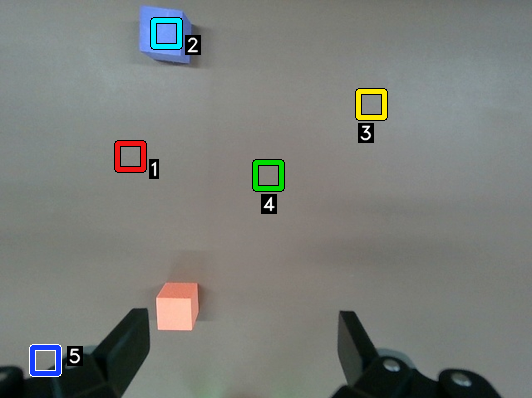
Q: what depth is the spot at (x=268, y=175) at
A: From the viewpoint of this photo, the spot at (x=268, y=175) is 56.3 cm away.
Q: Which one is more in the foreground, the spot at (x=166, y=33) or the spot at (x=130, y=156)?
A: In the comparison between the spot at (x=166, y=33) and the spot at (x=130, y=156), the closer to the camera is the spot at (x=166, y=33).
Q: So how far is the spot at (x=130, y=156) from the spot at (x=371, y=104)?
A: From the spot at (x=130, y=156) to the spot at (x=371, y=104) it is 41.8 cm.
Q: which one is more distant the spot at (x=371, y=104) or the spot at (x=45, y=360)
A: From the camera's viewpoint, the farther of the spot at (x=371, y=104) and the spot at (x=45, y=360) is the spot at (x=45, y=360).
